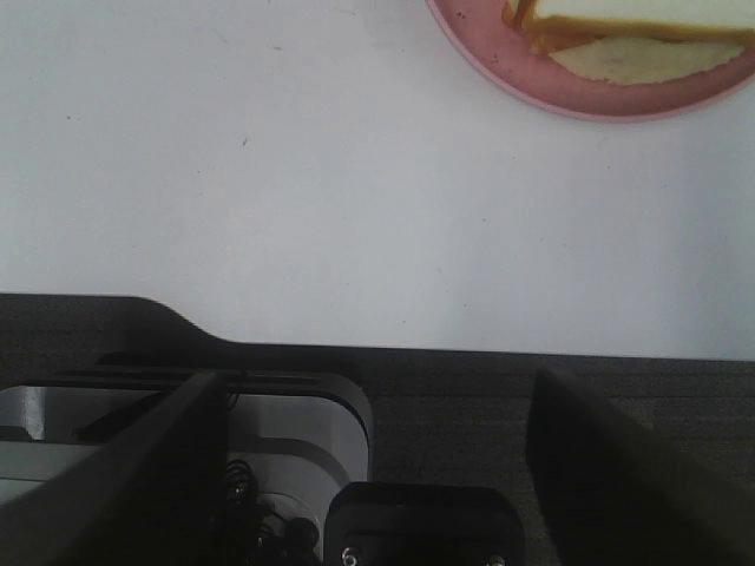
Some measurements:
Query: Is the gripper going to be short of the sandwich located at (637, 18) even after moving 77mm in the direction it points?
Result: Yep.
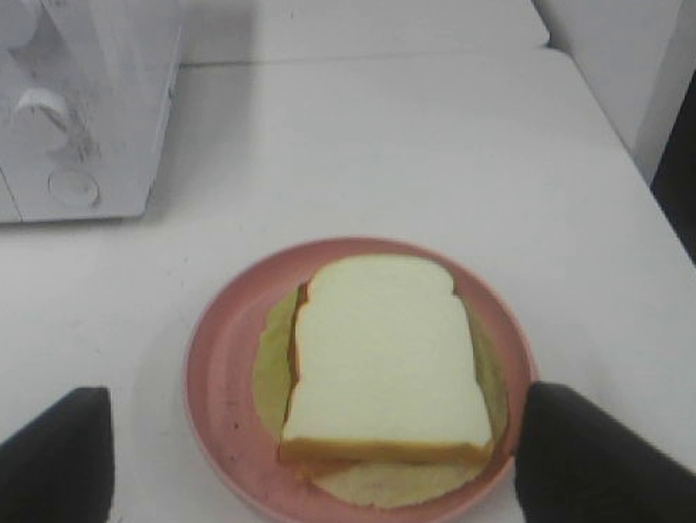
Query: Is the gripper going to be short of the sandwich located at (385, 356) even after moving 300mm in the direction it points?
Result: Nope.
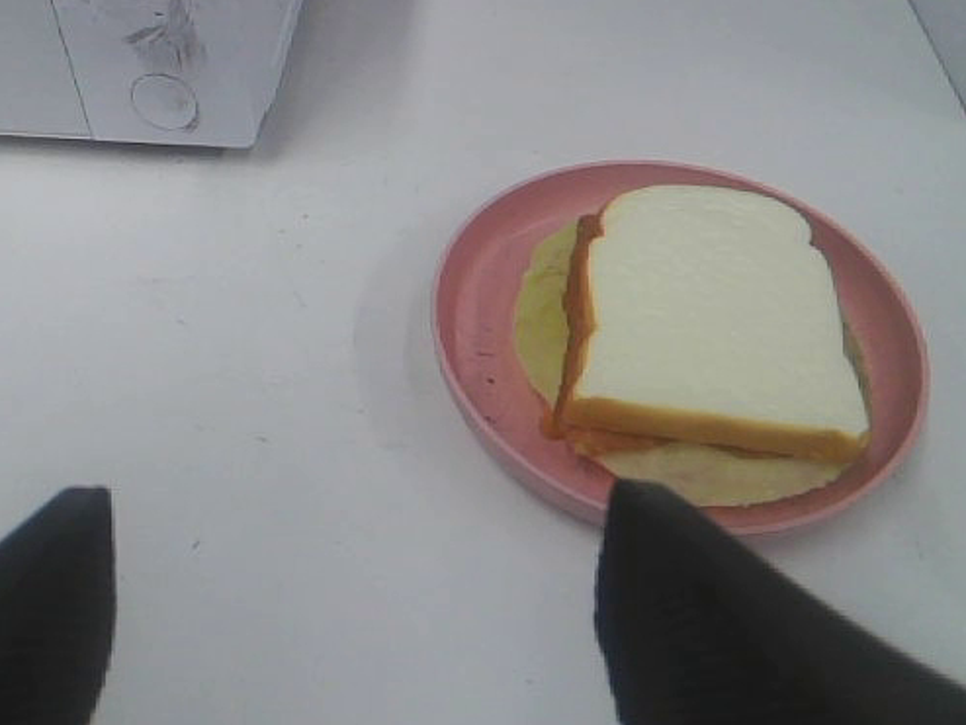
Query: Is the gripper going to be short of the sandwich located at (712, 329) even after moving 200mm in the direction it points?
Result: Yep.
